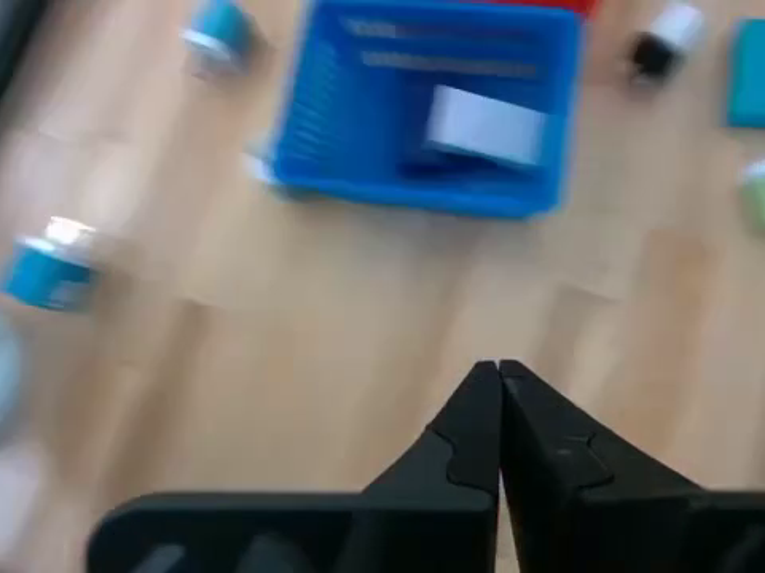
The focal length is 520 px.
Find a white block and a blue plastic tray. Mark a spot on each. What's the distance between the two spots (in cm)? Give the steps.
White block: pixel (480, 126), depth: about 29.7 cm
Blue plastic tray: pixel (388, 50), depth: about 32.0 cm
Gap across the image: about 7.9 cm
Depth gap = 32.0 - 29.7 = 2.3 cm
Distance = sqrt(gap across the image^2 + depth gap^2) = sqrt(7.9^2 + 2.3^2) = 8.2 cm
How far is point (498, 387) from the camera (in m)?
0.091
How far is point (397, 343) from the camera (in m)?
0.311
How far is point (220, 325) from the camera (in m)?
0.326
